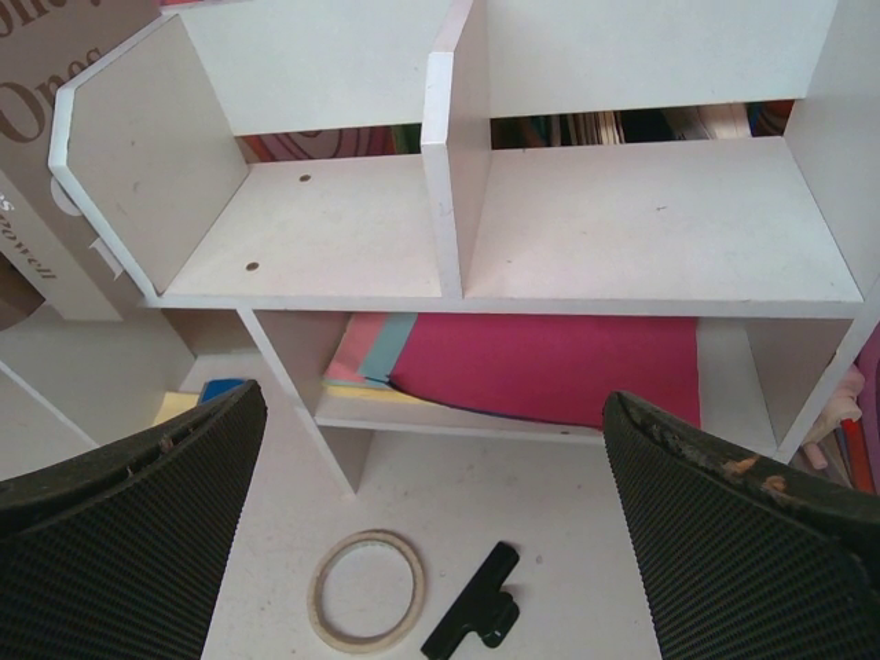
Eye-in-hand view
Input: how far in front of the tool tip is the black clip, along the approach
A rough figure will do.
Output: 18 millimeters
Input: How far should the end effector advance along its axis to be level with the pink folder @ (509, 365)? A rough figure will do.
Output: 152 millimeters
Input: How far must I push the gripper forward so the fingertips line up with the bookshelf @ (740, 234)? A rough figure will do.
Output: 140 millimeters
Input: Is the bookshelf @ (740, 234) left or right of the robot hand?
Output: right
Input: Does the black clip lie on the left-hand or right-hand side of the gripper?
Output: right
Input: How much lateral travel brings the tool tip in line with the pink folder @ (509, 365)? A rough figure will do.
Output: right: 51 millimeters
